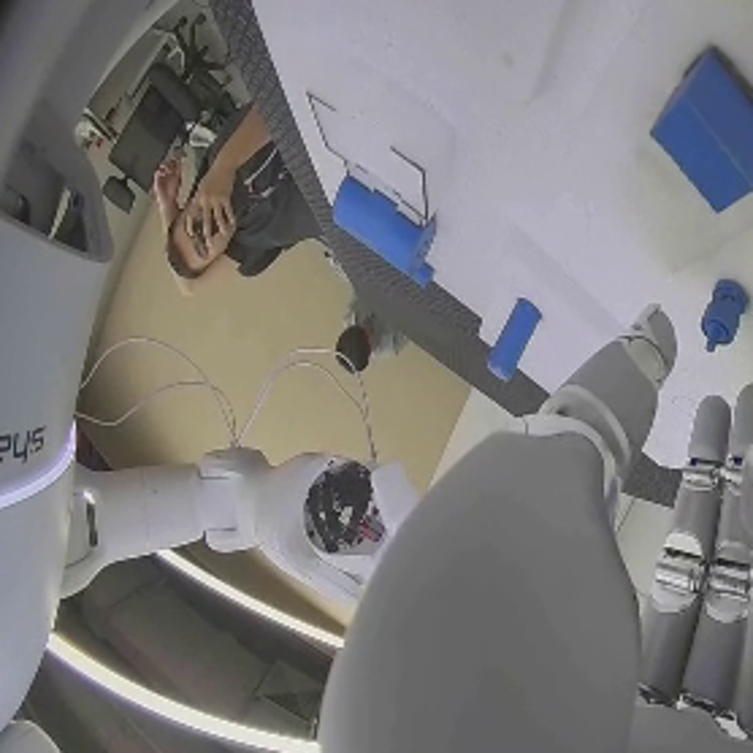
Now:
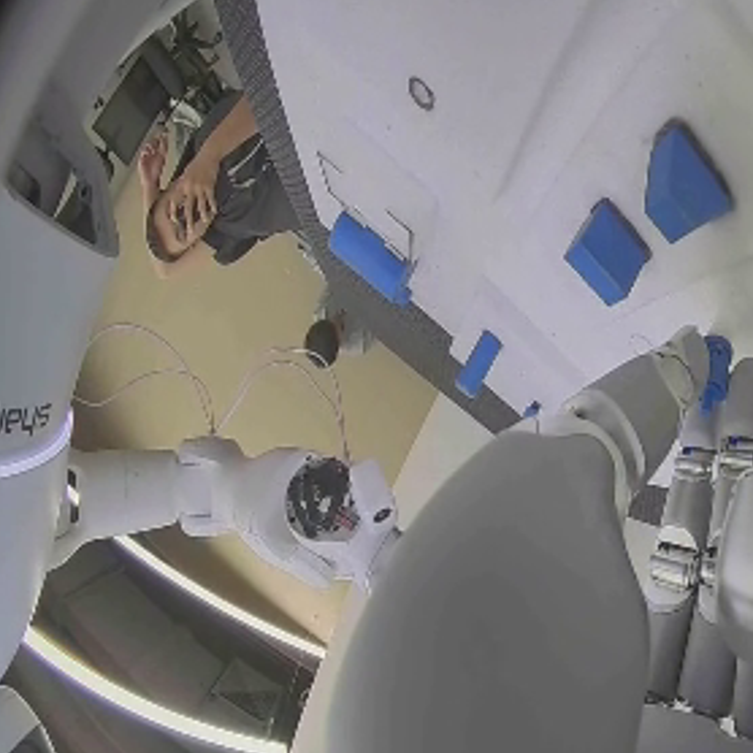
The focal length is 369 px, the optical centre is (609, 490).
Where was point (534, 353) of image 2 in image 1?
[583, 321]
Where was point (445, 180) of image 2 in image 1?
[463, 90]
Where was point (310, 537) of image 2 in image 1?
[330, 552]
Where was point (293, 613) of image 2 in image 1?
[334, 614]
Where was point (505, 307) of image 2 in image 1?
[544, 265]
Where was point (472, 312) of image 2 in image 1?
[503, 279]
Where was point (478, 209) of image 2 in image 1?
[507, 124]
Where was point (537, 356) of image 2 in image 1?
[587, 324]
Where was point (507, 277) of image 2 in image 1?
[548, 220]
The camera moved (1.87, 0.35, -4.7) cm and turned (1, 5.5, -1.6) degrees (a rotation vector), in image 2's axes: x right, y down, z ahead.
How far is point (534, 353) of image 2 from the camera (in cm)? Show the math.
In image 1: (583, 321)
Lens distortion: too large to triangulate
Depth by eye ≈ 22.3 cm
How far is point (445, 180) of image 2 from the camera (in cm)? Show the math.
In image 1: (463, 90)
Lens distortion: too large to triangulate
Depth by eye ≈ 13.6 cm
